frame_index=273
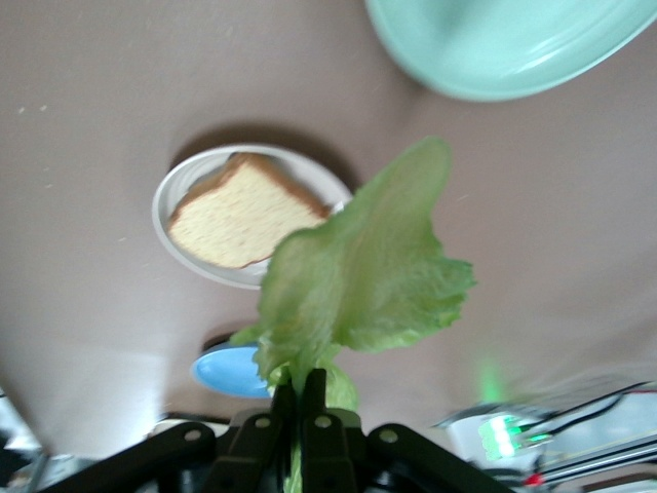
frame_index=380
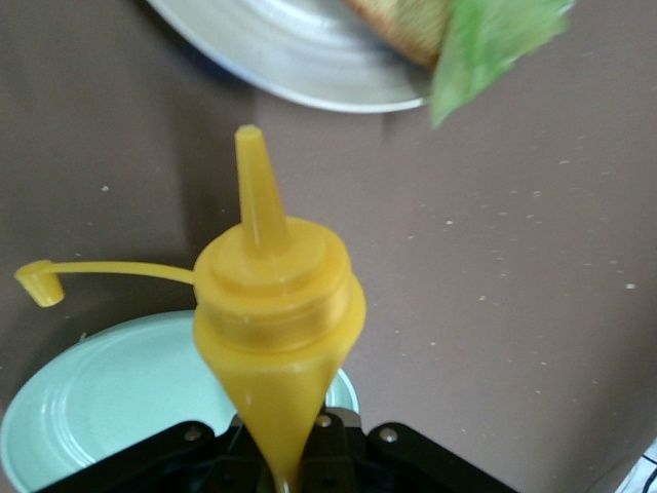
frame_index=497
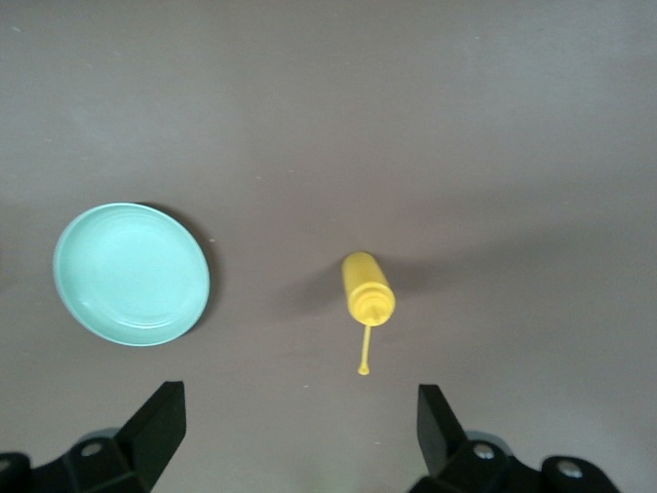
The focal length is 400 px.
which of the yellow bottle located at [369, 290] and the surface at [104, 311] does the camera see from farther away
The surface at [104, 311].

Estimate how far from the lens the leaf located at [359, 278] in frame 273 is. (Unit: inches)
About 5.7in.

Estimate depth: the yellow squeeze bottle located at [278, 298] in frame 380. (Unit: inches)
About 4.2in.

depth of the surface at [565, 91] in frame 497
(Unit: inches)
About 19.5in.

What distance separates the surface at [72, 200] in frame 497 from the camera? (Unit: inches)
About 20.3in.

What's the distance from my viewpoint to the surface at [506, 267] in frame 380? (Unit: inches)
About 10.2in.

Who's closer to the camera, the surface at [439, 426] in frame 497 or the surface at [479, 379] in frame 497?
The surface at [439, 426] in frame 497.

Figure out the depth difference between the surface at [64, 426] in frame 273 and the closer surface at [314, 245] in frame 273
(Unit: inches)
About 32.6in.

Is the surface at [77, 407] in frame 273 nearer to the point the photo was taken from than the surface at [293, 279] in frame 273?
No.

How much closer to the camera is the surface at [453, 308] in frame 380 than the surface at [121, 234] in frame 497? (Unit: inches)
10.0in.

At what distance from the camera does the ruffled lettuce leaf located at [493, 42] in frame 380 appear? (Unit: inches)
About 6.0in.

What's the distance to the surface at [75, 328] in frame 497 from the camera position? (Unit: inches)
About 22.1in.

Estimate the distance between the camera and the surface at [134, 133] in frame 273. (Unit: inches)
About 13.3in.

